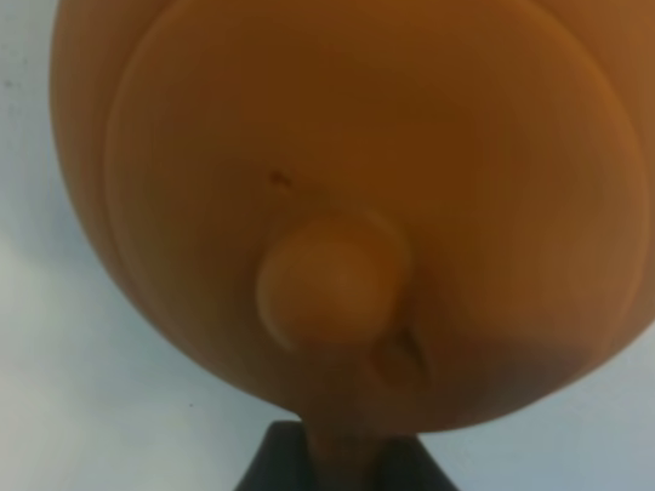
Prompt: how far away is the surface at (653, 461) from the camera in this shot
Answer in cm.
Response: 19.1 centimeters

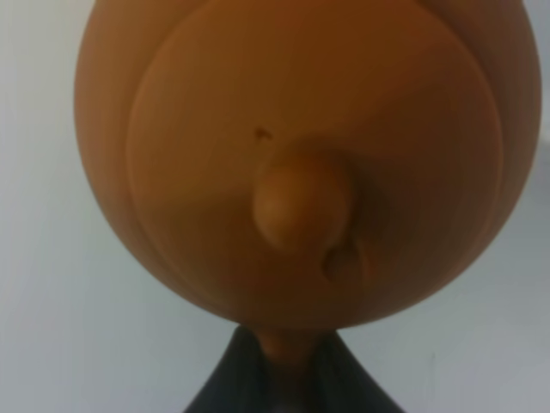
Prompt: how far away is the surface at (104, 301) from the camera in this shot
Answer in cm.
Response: 25.2 centimeters

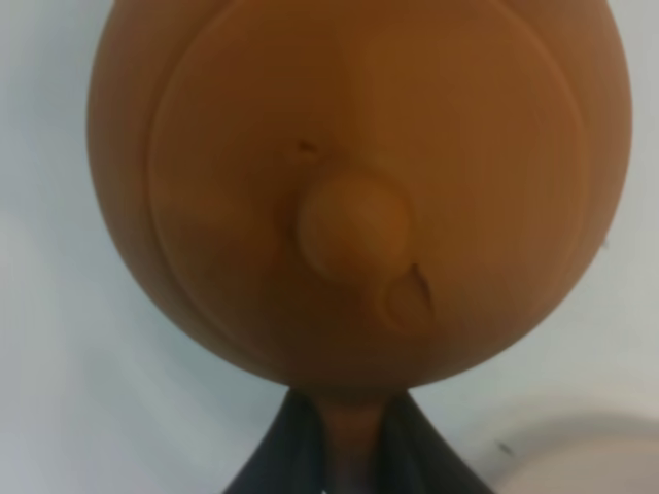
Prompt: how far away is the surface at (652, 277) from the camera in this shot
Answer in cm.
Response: 20.8 centimeters

